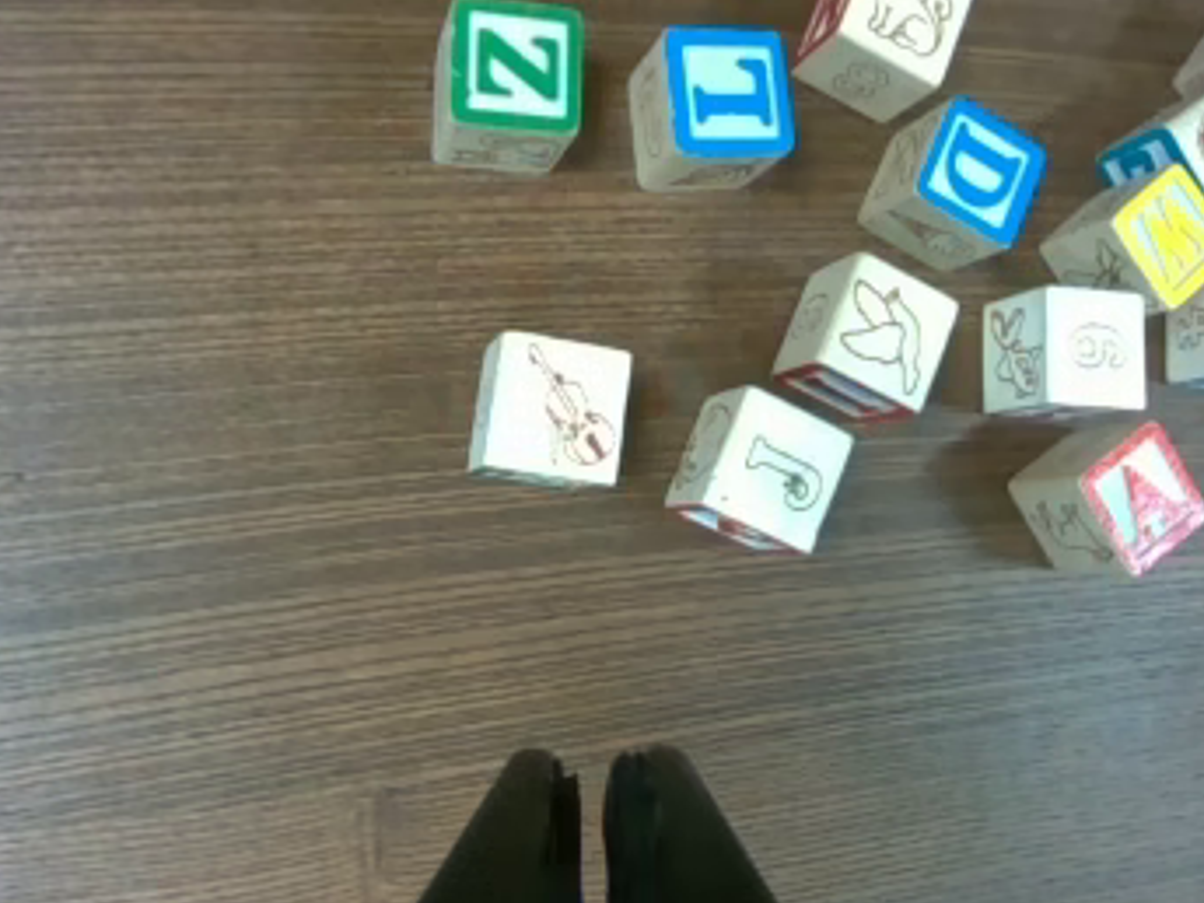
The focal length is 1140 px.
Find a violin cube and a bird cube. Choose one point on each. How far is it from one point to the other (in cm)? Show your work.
Violin cube: pixel (554, 383), depth ≈ 25.1 cm
Bird cube: pixel (764, 456), depth ≈ 26.0 cm
Gap across the image ≈ 5.0 cm
Depth gap = 26.0 − 25.1 = 0.9 cm
Distance = √(gap across the image² + depth gap²) = √(5.0² + 0.9²) = 5.1 cm
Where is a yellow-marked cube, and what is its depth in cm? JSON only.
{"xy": [1146, 243], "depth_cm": 29.3}
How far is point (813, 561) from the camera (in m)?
0.295
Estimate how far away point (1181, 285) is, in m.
0.294
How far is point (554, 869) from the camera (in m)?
0.074
